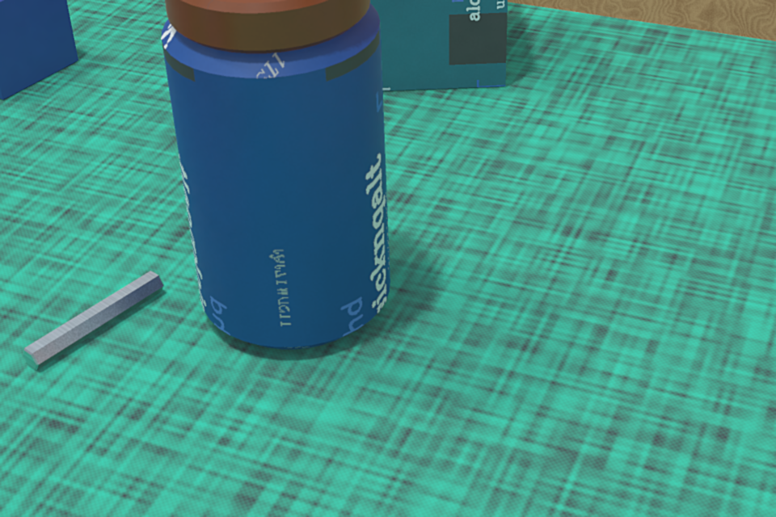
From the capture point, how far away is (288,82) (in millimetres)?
351

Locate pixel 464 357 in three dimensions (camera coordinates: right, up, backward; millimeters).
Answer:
(24, -32, -409)

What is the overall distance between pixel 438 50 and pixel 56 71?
0.17 meters

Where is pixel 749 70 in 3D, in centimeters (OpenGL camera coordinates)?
(15.7, 8.2, -55.6)

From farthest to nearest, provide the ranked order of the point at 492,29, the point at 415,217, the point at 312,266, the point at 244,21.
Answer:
1. the point at 492,29
2. the point at 415,217
3. the point at 312,266
4. the point at 244,21

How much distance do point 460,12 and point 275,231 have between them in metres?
0.19

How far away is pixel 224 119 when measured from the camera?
1.182 feet

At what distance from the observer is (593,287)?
0.44 meters

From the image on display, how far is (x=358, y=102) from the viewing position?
36.8 cm

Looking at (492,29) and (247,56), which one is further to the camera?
(492,29)

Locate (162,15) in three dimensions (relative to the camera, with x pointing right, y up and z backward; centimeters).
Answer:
(-10.9, 11.7, -62.0)

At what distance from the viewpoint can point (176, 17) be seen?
0.35 meters

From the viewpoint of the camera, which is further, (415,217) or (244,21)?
(415,217)

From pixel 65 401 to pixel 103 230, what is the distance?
93 mm

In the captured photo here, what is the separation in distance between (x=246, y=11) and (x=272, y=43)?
0.01 metres

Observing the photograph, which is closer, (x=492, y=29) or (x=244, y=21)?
(x=244, y=21)

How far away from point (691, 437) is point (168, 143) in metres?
0.25

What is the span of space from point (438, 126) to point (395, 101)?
0.03 m

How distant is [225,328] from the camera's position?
0.41 metres

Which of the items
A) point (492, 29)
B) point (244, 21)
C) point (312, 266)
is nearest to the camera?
point (244, 21)

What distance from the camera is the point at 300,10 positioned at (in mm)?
343

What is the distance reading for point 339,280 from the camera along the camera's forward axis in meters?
0.40

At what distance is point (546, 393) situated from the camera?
39.4cm
